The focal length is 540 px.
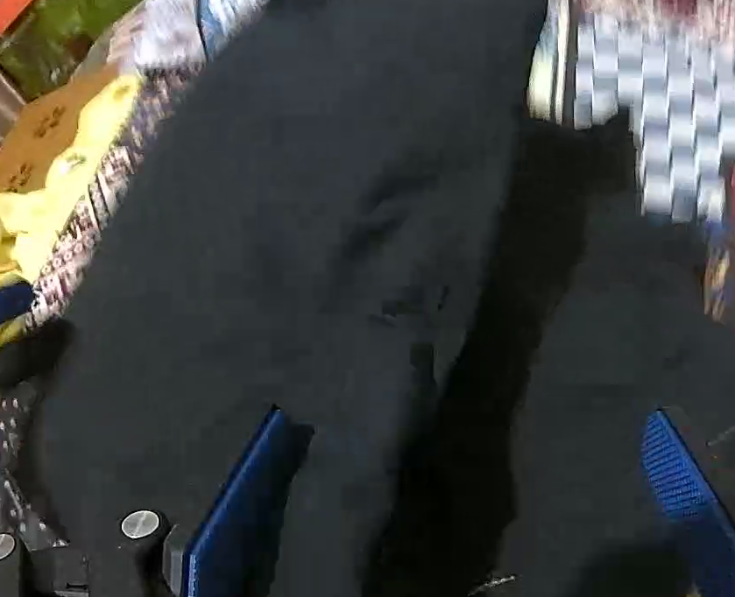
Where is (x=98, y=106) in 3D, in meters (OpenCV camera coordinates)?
(-0.336, -0.223, 0.569)

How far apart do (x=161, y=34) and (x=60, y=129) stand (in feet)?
1.138

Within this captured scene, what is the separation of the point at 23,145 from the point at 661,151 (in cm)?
97.6

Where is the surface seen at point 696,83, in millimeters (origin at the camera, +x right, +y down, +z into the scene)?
(181, -123, 246)

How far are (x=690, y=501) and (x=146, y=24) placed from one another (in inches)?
26.58

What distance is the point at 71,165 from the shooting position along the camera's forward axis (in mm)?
549

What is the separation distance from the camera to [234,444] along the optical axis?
0.323 ft

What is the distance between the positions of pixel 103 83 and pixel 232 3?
16.95 inches

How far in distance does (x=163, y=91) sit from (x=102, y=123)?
0.270ft

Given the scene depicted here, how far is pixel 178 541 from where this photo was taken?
74 millimetres

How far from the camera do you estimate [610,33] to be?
0.269m

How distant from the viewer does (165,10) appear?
0.531 m

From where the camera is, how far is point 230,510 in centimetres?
8.3

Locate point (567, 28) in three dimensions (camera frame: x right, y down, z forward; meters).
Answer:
(0.114, -0.163, 0.279)

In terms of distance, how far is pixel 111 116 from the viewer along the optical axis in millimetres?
557

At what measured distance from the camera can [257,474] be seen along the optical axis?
0.095 meters

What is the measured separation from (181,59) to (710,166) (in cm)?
54.1

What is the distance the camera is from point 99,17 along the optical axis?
1336 millimetres
